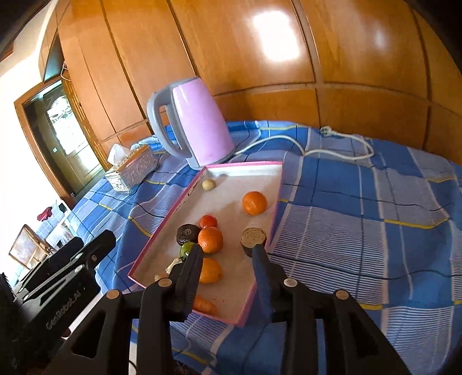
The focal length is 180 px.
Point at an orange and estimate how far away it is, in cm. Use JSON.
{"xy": [254, 201], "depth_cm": 27.4}
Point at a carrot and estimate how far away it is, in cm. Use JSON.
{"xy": [201, 303], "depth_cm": 18.1}
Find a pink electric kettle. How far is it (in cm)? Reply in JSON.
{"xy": [201, 132], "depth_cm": 40.6}
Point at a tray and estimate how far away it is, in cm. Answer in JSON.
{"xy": [233, 293], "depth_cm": 20.2}
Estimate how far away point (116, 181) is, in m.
0.497
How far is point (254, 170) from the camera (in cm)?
36.9
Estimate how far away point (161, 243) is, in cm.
29.4
